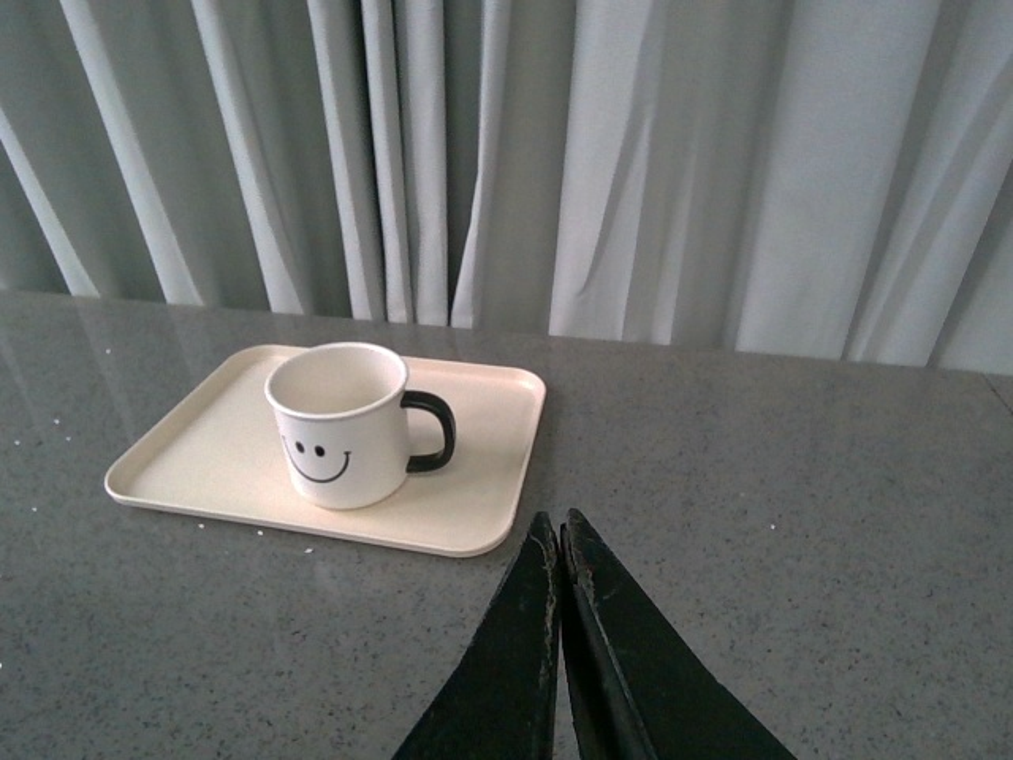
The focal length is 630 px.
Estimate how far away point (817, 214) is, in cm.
53.7
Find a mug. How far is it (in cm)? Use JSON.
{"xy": [339, 399], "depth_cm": 47.3}
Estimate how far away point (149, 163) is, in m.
0.647
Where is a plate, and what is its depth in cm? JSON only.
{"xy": [209, 459], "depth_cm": 49.8}
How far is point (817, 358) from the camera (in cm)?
63.5
